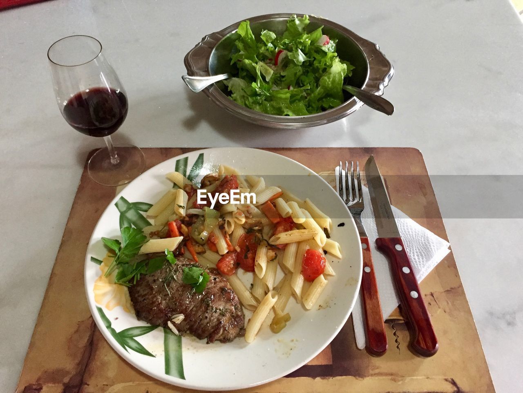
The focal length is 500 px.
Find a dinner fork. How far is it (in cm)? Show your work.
Position in the image: (367, 274)
Endpoints: (345, 161), (380, 355)
Apparent span = √((380 - 345)² + (355 - 161)²) = 197 px
Actual span ≈ 18.3 cm
Distance from the camera = focal length · actual span / apparent span = 500 · 18.3 / 197 = 46.4 cm
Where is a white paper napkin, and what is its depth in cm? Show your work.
Position in the image: (416, 253)
Endpoints: (362, 349), (410, 218)
Apparent span = √((410 - 362)² + (349 - 218)²) = 140 px
Actual span ≈ 13.8 cm
Distance from the camera = focal length · actual span / apparent span = 500 · 13.8 / 140 = 49.3 cm
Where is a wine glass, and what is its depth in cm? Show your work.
Position in the image: (94, 105)
Endpoints: (67, 37), (124, 183)
Apparent span = √((124 - 67)² + (183 - 37)²) = 157 px
Actual span ≈ 15.9 cm
Distance from the camera = focal length · actual span / apparent span = 500 · 15.9 / 157 = 50.6 cm
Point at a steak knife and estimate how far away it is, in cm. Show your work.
Position in the image: (399, 265)
Endpoints: (366, 162), (429, 355)
Apparent span = √((429 - 366)² + (355 - 162)²) = 203 px
Actual span ≈ 19.2 cm
Distance from the camera = focal length · actual span / apparent span = 500 · 19.2 / 203 = 47.3 cm
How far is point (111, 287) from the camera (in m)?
0.449
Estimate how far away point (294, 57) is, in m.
0.605
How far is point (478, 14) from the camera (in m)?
0.795
